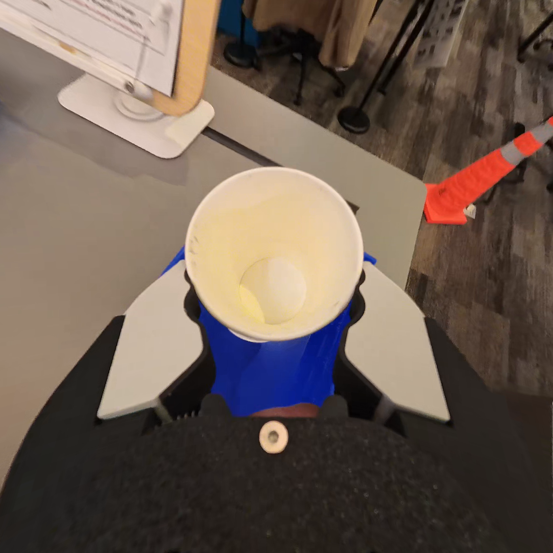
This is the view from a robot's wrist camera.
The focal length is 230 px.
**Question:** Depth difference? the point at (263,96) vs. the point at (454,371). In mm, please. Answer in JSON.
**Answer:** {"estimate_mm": 444}

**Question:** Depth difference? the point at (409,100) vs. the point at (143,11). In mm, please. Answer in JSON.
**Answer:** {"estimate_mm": 1643}

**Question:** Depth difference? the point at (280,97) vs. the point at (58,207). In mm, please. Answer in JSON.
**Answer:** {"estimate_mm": 1235}

